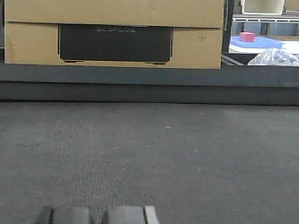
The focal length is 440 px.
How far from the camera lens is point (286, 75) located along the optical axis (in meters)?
0.995

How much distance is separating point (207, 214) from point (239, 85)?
522 millimetres

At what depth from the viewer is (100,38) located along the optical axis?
927 millimetres

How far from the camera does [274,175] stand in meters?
0.621

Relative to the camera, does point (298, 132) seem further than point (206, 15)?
No

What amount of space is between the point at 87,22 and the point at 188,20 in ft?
0.700

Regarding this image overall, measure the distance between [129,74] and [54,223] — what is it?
839 mm

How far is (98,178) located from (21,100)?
0.414 meters

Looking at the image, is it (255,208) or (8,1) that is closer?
(255,208)

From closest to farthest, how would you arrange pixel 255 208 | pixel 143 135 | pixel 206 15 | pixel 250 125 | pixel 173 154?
pixel 255 208
pixel 173 154
pixel 143 135
pixel 250 125
pixel 206 15

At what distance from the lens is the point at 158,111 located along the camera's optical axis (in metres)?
0.889

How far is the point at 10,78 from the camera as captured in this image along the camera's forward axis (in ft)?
2.909

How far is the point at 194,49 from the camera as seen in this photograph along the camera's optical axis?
97.2 cm

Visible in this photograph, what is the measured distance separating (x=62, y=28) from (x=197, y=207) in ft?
1.765

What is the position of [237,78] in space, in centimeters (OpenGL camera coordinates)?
(18.3, 7.1, -97.4)

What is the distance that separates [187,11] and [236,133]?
304mm

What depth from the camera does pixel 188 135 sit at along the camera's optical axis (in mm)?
756

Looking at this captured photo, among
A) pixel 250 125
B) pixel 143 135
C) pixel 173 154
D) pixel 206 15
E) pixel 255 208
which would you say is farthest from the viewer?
pixel 206 15

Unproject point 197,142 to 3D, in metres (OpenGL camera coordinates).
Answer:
(0.074, -0.049, -0.723)

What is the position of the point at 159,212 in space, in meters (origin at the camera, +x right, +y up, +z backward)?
(0.010, -0.111, -0.495)

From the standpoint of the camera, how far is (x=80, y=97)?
0.929 metres

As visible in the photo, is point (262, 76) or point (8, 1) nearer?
point (8, 1)

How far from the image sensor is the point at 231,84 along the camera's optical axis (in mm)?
975
